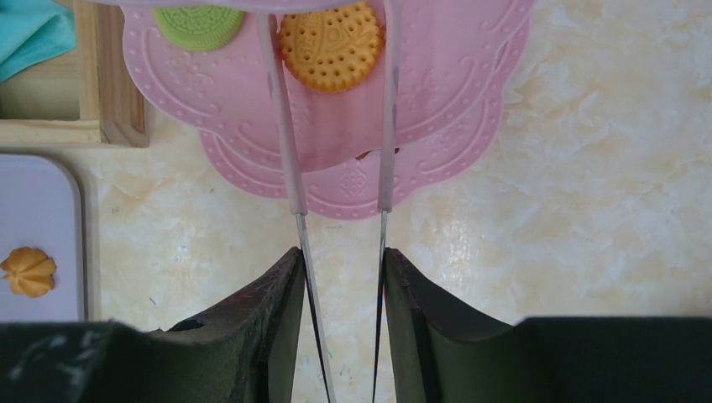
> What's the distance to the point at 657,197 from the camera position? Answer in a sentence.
Seen from the camera, the point at 657,197 lies at a depth of 27.6 cm.
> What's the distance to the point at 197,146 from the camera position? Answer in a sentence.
Seen from the camera, the point at 197,146 lies at a depth of 29.4 cm.
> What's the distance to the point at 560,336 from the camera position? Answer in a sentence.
Seen from the camera, the point at 560,336 lies at a depth of 3.3 cm.
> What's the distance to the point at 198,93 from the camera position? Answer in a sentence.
Seen from the camera, the point at 198,93 lies at a depth of 17.3 cm.
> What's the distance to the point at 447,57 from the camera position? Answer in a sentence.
Seen from the camera, the point at 447,57 lies at a depth of 16.4 cm.
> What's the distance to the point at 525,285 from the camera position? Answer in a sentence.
Seen from the camera, the point at 525,285 lies at a depth of 28.8 cm.
